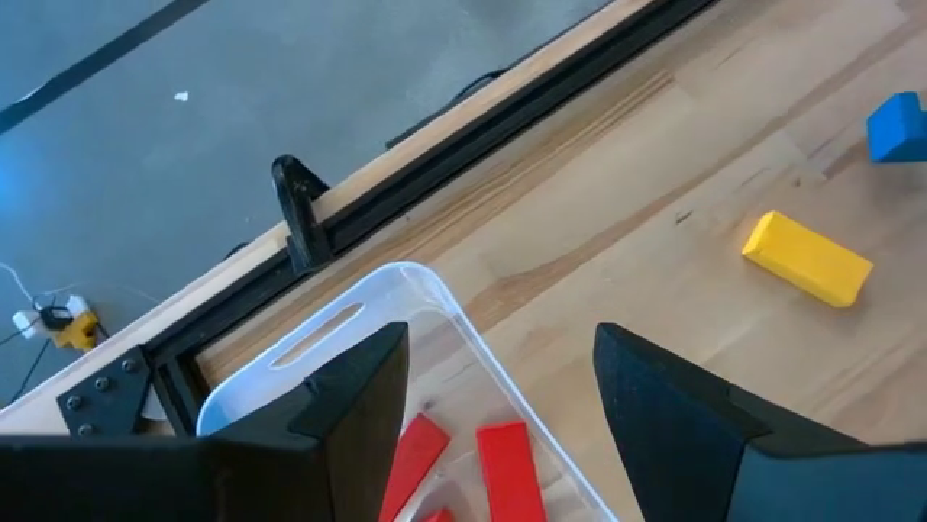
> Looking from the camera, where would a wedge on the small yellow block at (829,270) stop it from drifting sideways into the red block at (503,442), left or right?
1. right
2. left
2
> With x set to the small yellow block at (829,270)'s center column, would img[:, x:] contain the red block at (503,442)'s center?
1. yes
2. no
2
